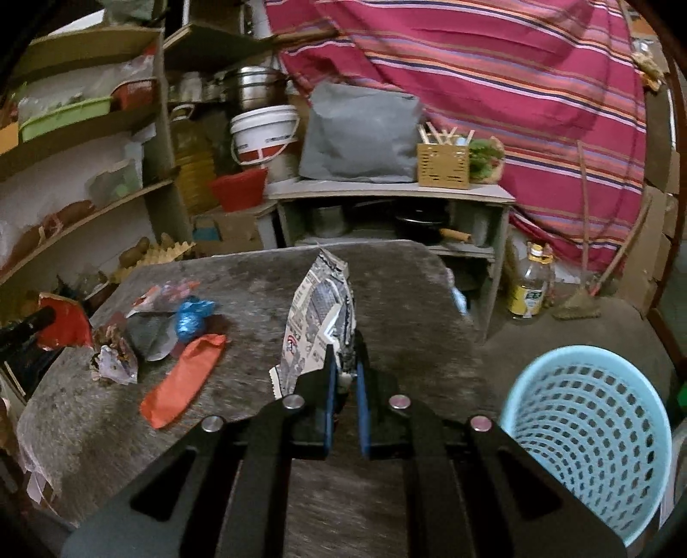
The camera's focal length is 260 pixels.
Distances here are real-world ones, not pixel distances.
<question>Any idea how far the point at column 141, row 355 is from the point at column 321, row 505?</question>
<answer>Somewhere around 283 mm.</answer>
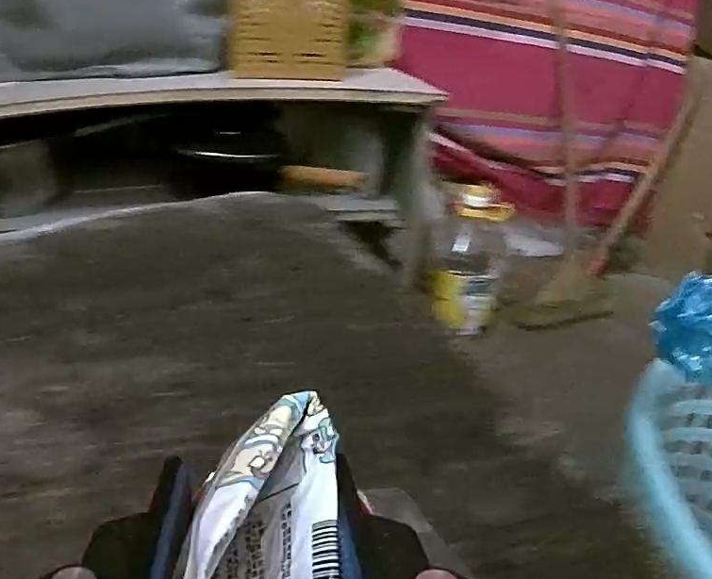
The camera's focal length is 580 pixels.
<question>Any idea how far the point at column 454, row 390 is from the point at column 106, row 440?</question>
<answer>Somewhere around 174 mm.</answer>
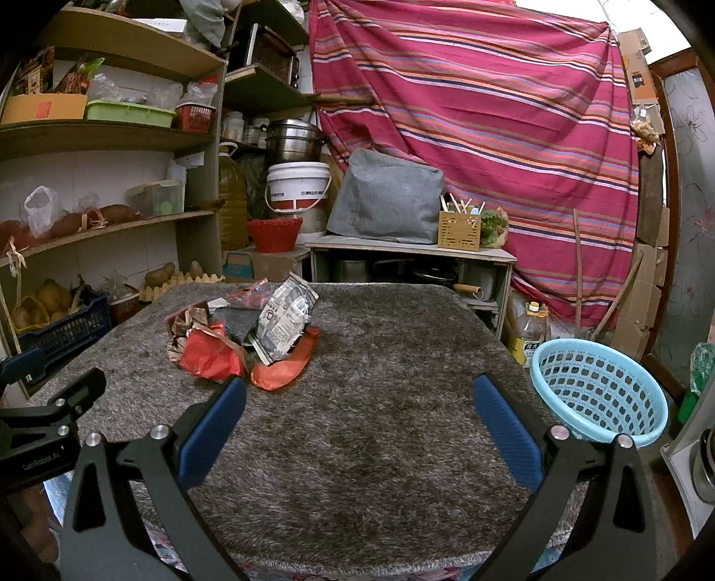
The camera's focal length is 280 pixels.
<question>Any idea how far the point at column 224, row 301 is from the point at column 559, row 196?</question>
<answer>Somewhere around 1483 mm.</answer>
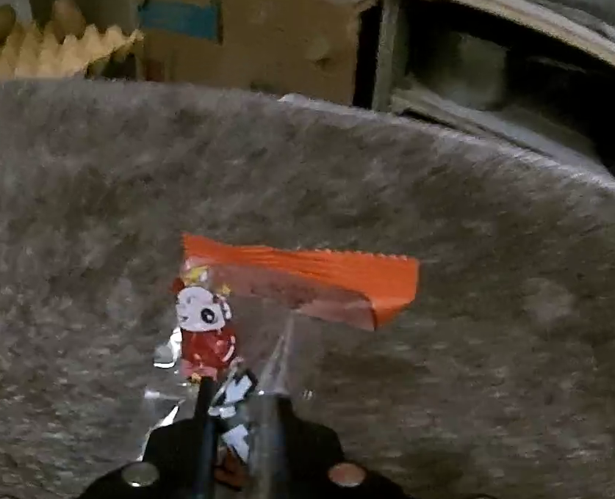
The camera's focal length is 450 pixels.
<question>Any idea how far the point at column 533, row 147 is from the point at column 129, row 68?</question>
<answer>Somewhere around 624 mm.</answer>
